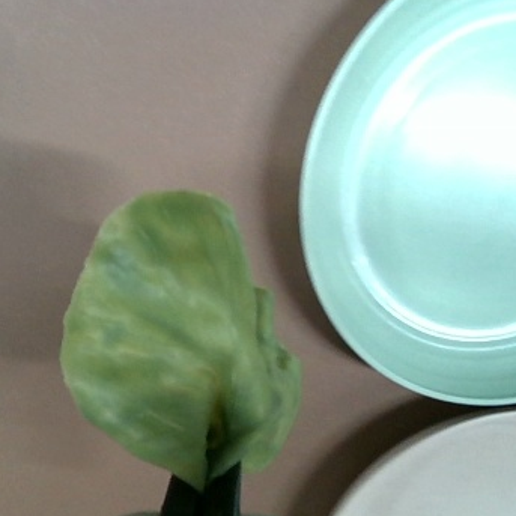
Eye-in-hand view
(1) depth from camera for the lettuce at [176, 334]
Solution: It's about 129 mm away.
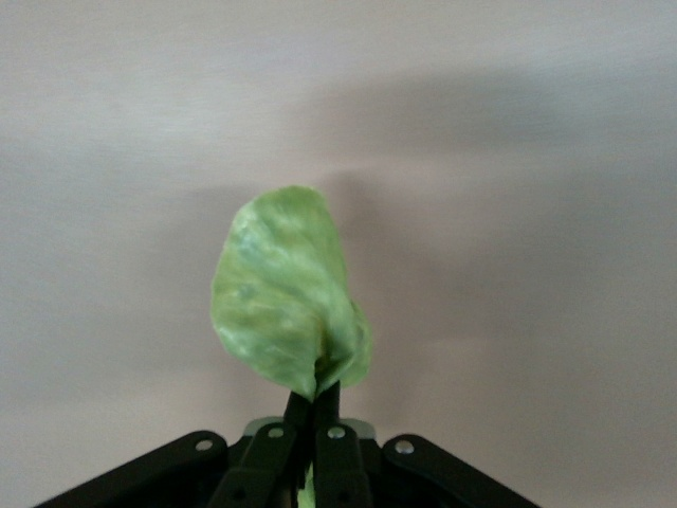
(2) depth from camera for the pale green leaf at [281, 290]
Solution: It's about 145 mm away.
